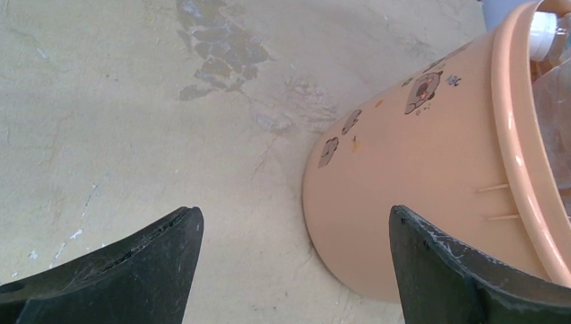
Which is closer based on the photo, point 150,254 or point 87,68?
point 150,254

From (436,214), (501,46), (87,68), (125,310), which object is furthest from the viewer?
(87,68)

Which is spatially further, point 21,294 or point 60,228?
point 60,228

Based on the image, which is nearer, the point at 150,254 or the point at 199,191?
the point at 150,254

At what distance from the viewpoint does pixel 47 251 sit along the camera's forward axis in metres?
0.280

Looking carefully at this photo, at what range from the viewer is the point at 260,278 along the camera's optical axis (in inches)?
14.04

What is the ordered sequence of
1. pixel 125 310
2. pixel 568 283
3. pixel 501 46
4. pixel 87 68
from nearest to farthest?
pixel 125 310 → pixel 568 283 → pixel 501 46 → pixel 87 68

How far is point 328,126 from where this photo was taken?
1.451ft

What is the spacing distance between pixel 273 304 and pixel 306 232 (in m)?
0.076

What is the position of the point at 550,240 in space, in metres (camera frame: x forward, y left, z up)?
(0.185, -0.134, -0.040)

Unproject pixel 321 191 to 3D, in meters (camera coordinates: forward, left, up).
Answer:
(0.359, -0.034, -0.027)

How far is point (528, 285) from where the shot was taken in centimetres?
7.1

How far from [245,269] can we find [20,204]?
17.7 centimetres

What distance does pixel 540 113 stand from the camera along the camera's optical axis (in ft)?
0.651

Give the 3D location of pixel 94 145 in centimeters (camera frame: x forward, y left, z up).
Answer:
(31.1, 14.8, 1.3)

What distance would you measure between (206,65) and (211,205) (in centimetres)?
13.5

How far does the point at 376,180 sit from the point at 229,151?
0.479 feet

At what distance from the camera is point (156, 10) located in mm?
364

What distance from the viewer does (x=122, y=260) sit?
93mm

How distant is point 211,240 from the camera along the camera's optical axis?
0.342 m

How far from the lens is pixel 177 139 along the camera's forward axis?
13.62 inches

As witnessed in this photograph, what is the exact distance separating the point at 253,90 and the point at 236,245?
0.512 feet
